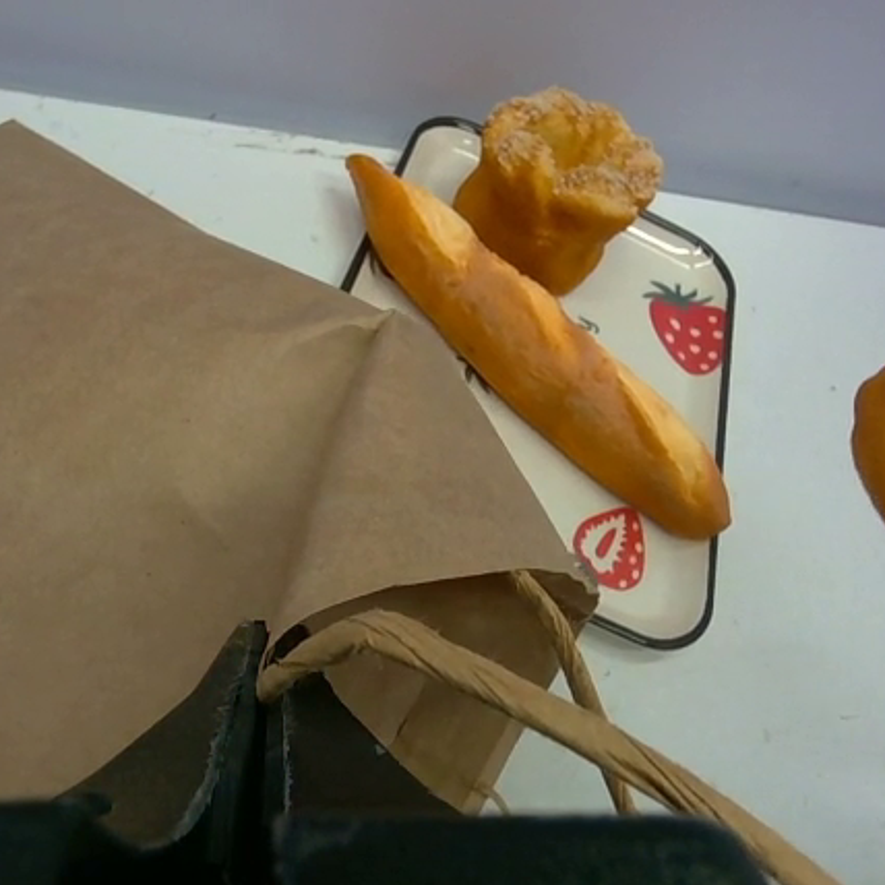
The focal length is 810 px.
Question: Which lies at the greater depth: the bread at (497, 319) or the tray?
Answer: tray

